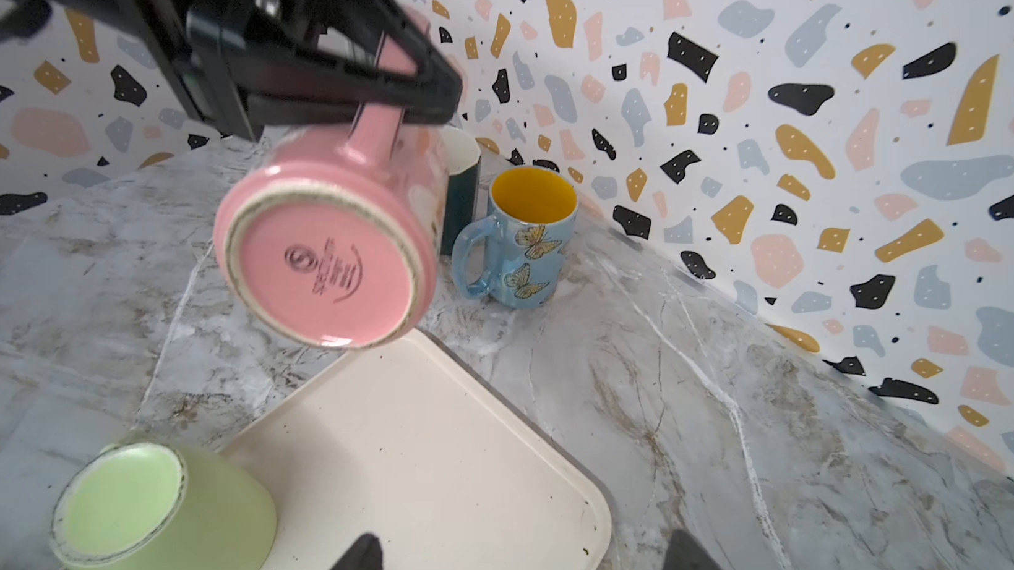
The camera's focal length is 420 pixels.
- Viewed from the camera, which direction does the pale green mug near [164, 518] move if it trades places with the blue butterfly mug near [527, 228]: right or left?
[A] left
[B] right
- [B] right
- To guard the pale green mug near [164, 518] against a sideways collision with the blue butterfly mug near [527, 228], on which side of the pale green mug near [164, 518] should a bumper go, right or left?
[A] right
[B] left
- [A] right
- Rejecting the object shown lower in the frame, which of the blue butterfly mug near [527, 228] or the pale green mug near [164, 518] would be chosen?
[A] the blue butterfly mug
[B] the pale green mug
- [A] the blue butterfly mug
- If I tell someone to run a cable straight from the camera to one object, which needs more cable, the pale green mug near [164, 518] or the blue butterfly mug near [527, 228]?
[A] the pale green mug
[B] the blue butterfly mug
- [B] the blue butterfly mug
